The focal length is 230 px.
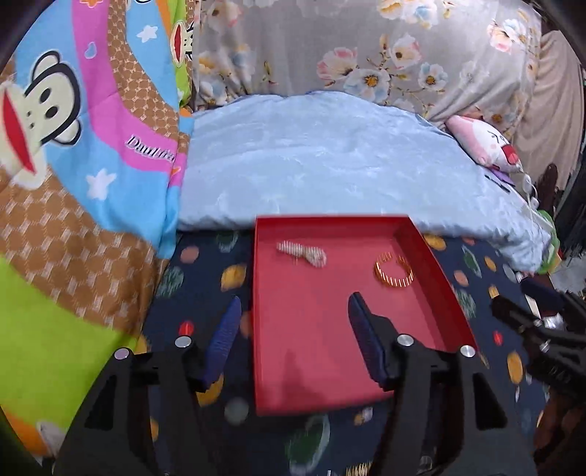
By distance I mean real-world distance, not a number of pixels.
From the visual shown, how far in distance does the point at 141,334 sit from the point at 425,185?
0.59 meters

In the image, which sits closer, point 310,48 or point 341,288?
point 341,288

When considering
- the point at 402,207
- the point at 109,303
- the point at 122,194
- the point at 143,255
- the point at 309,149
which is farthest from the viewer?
the point at 309,149

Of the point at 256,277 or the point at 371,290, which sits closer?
the point at 256,277

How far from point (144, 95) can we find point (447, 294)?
0.69 m

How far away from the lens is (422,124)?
87.6 cm

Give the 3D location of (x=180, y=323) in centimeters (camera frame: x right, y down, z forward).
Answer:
(-13.6, 10.3, 23.4)

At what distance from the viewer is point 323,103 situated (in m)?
0.84

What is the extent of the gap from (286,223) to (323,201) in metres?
0.09

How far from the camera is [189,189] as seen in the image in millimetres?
356

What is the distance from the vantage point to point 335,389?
0.625ft

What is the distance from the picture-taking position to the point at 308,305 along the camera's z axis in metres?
0.26

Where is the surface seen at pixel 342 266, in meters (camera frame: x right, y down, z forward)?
(0.070, 0.040, 0.310)

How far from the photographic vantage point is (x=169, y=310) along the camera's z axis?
245 mm

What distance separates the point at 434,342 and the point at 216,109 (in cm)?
88.8

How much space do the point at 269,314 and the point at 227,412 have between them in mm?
124

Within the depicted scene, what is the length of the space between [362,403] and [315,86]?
1.09 m

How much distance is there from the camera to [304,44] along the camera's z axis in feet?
2.22

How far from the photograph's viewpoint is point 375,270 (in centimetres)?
30.5

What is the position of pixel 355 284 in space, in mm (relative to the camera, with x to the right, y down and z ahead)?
(83, 62, 288)

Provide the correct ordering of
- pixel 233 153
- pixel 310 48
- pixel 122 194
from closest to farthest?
pixel 122 194 < pixel 233 153 < pixel 310 48

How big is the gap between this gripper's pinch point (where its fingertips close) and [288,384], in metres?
0.13

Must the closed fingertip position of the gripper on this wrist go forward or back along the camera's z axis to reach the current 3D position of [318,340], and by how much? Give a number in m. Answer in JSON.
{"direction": "forward", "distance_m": 0.100}

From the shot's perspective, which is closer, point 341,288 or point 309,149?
point 341,288

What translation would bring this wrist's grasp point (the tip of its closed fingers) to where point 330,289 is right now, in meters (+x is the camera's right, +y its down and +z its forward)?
(0.048, 0.031, 0.151)

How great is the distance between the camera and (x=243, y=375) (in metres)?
0.20

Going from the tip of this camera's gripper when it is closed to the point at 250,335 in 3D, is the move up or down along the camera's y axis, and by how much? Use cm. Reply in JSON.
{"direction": "down", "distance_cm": 7.4}
